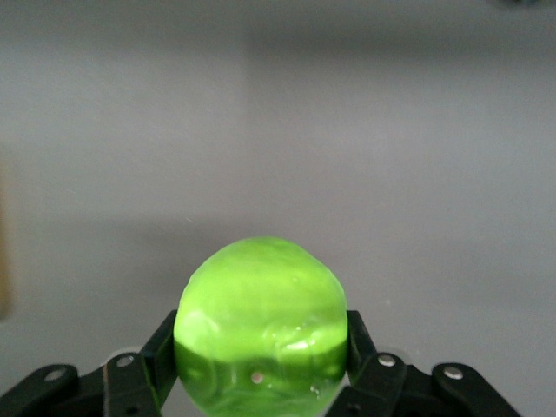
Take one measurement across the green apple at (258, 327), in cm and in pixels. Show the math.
True size: about 6.6 cm
Edge pixels: (175, 327), (347, 327)
Apparent size = 347 - 175 = 172 px
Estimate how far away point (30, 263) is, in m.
0.473
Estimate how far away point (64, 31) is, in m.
0.418
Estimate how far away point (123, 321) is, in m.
0.482
